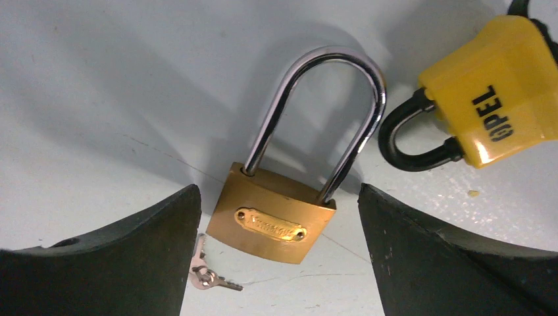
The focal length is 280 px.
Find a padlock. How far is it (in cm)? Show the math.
Location: (272, 215)
Opposite edges: (250, 254), (352, 50)
Apparent size = sqrt((352 - 250)^2 + (254 - 50)^2) = 228 px
True size: about 11.3 cm
Distance from the camera = focal length * true size / apparent size = 280 * 11.3 / 228 = 13.9 cm
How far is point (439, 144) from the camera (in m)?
0.14
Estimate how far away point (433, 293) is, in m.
0.08
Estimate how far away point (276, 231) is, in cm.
14.6
